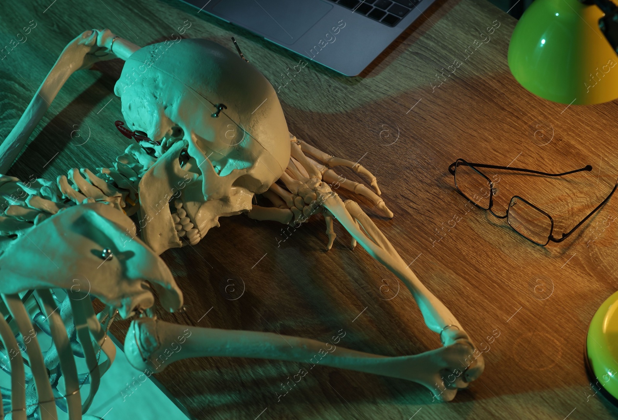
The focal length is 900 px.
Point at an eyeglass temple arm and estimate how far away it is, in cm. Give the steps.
Pixel: (519, 169)
Endpoints: (449, 167), (591, 169)
Size in pixels = √((591 - 449)² + (169 - 167)²) = 142 px
Actual size ≈ 13.5 cm
Depth = focal length × actual size / size in pixels = 900 × 13.5 / 142 = 85.6 cm
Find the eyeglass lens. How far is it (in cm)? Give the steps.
Pixel: (472, 185)
Endpoints: (456, 162), (489, 208)
Size in pixels = √((489 - 456)² + (208 - 162)²) = 57 px
Actual size ≈ 5.3 cm
Depth = focal length × actual size / size in pixels = 900 × 5.3 / 57 = 83.7 cm
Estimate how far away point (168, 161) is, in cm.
75.1
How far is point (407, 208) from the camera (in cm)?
84.5
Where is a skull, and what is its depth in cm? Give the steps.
Pixel: (199, 137)
Endpoints: (197, 39), (203, 235)
Size in pixels = √((203 - 197)² + (235 - 39)²) = 196 px
Actual size ≈ 16.5 cm
Depth = focal length × actual size / size in pixels = 900 × 16.5 / 196 = 75.8 cm
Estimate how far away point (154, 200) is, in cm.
75.5
